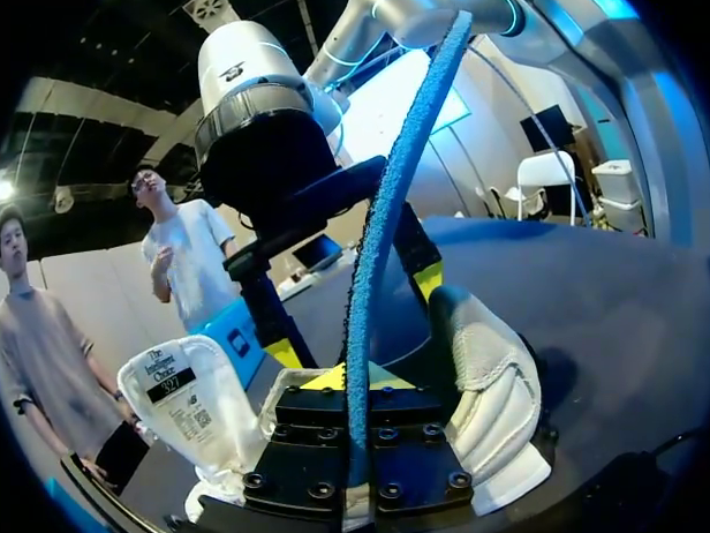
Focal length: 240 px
For the point at column 459, row 347 and the point at column 166, row 149, which is farther from the camera?
Options: the point at column 166, row 149 | the point at column 459, row 347
the point at column 166, row 149
the point at column 171, row 167 or the point at column 537, row 188 nearer to camera
Options: the point at column 171, row 167 | the point at column 537, row 188
the point at column 537, row 188
How far back from the lens is the point at column 318, row 358?
Options: 384 mm | 757 mm
384 mm
Calculate the distance from the point at column 537, row 188 to the point at column 171, row 167.
Options: 15443 mm | 4173 mm | 6455 mm | 9984 mm
6455 mm
Tell me how far into the scene the point at column 183, row 366 sits, measured from the camera.
Options: 106 mm | 61 mm
106 mm
Estimate how far the point at column 183, row 366 lies from the point at column 227, row 451 in the physical scene.
Options: 95 mm | 237 mm | 61 mm | 150 mm
61 mm
Please verify whether the lens is less than 200 mm from the point at column 227, row 451.
Options: Yes | No
Yes
How far apart, point to point, are the point at column 318, row 358 and the point at column 459, row 347?
Options: 665 mm | 338 mm
338 mm
